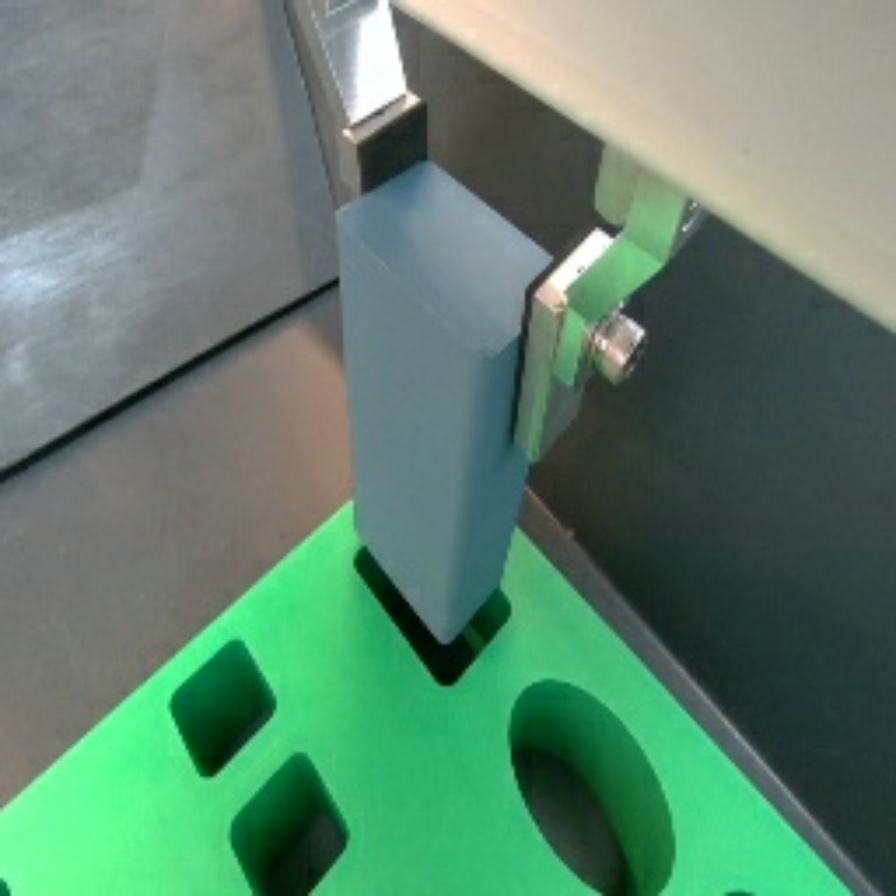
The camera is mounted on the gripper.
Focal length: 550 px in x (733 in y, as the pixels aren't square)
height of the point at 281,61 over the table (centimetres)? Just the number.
8

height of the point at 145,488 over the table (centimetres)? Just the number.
0

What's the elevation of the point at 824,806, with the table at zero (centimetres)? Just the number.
0

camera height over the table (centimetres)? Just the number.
22

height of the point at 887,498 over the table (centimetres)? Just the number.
9

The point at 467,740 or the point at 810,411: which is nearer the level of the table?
point at 467,740

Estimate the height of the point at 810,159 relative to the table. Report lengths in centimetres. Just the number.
19

